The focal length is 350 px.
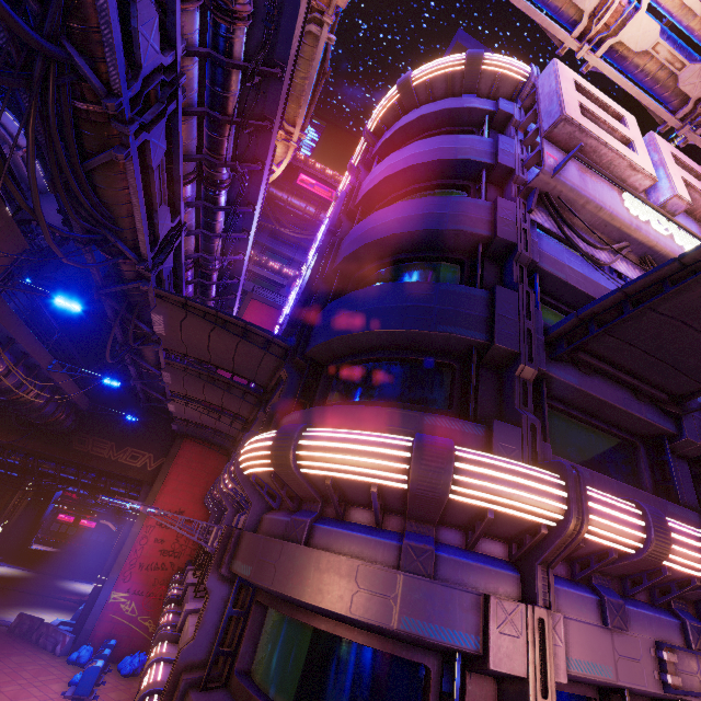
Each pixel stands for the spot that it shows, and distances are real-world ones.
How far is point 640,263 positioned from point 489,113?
21.4ft

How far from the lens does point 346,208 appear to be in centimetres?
1228

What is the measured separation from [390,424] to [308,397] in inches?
122

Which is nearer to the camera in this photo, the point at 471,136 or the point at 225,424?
the point at 471,136

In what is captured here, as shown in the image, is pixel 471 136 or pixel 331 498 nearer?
pixel 331 498

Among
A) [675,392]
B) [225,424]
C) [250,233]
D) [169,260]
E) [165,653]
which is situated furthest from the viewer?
[225,424]

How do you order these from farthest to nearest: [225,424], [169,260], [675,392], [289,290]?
[289,290]
[225,424]
[169,260]
[675,392]

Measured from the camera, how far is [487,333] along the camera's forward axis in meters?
6.82

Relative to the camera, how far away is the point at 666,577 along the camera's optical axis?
17.8 feet

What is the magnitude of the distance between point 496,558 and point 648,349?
5.32 metres

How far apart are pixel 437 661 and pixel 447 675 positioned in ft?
0.57

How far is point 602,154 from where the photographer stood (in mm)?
9180

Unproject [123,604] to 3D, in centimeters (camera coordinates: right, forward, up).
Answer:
(-1340, 2067, -1495)

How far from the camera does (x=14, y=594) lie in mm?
26469

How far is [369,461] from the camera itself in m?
5.02

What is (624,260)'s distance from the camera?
991cm

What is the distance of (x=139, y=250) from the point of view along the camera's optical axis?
36.6 ft

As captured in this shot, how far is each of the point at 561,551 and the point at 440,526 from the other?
1.63 metres

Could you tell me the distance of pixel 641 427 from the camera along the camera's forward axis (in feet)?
26.2

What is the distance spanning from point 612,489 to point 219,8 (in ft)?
43.1

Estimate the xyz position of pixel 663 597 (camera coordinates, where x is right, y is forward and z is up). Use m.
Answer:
(5.21, 5.84, -4.12)

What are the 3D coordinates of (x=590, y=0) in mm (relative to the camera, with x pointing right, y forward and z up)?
(7395, 10781, 10764)
